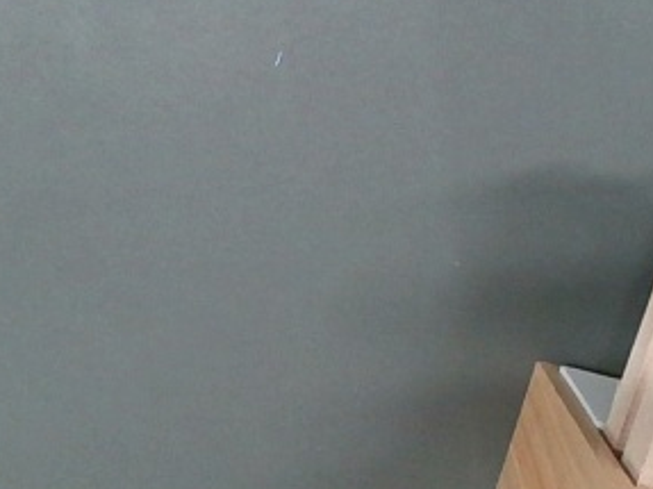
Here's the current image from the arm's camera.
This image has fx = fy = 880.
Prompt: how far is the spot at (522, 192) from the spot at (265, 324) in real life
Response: roughly 187 mm

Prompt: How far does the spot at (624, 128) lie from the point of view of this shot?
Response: roughly 545 mm

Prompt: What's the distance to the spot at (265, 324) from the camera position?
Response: roughly 581 mm

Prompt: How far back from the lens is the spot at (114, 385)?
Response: roughly 594 mm

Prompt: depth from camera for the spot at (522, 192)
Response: roughly 556 mm

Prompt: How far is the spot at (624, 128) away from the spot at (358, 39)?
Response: roughly 175 mm

